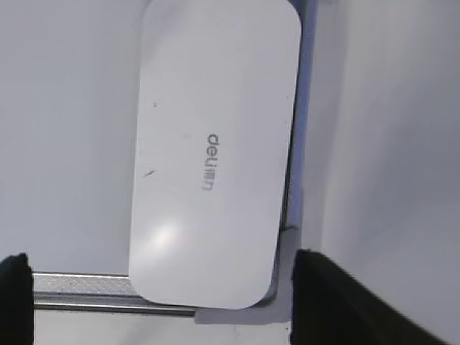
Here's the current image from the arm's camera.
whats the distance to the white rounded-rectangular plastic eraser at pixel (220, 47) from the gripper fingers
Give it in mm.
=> About 115 mm from the white rounded-rectangular plastic eraser at pixel (220, 47).
